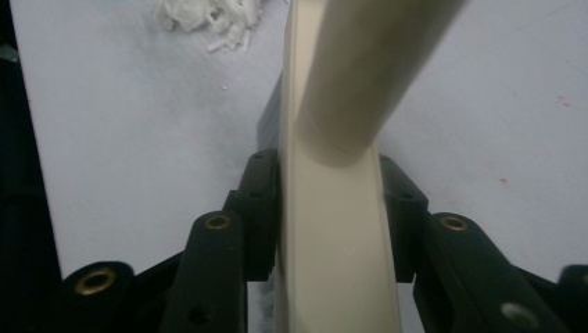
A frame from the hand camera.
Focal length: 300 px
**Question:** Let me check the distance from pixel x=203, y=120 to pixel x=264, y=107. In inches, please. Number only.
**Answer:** 1.6

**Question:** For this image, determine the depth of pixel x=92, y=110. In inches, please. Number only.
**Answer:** 8.0

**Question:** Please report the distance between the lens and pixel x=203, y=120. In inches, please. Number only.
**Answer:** 7.8

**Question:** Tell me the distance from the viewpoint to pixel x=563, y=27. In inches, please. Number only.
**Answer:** 9.2

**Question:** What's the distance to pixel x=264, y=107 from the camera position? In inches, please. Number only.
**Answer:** 7.9

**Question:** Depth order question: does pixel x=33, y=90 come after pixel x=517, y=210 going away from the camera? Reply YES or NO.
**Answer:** YES

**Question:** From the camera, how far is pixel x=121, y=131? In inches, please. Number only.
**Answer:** 7.7

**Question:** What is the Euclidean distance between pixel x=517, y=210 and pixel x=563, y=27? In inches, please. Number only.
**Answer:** 6.7

